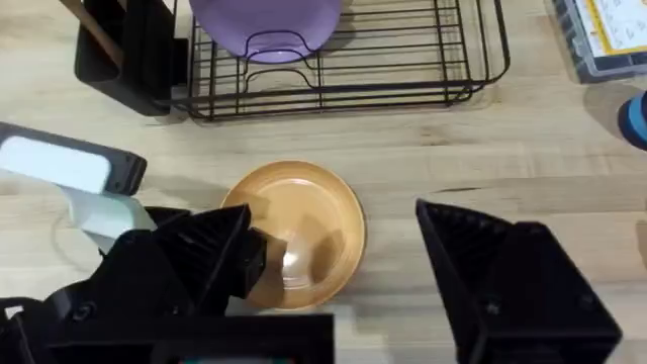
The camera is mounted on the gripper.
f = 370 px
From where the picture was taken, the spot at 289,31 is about 46.9 centimeters away.
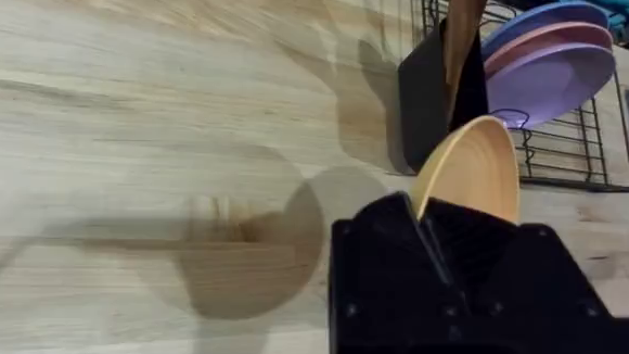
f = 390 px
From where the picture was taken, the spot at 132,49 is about 40.8 centimeters away.
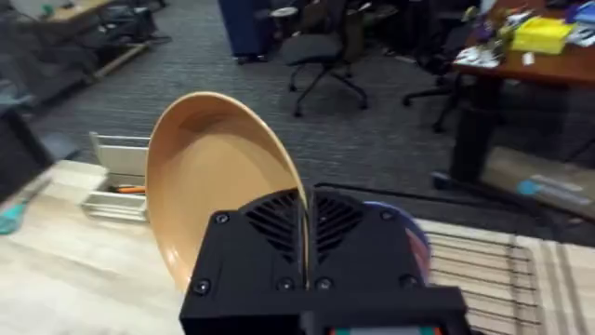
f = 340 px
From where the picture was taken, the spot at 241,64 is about 371.4 centimeters away.
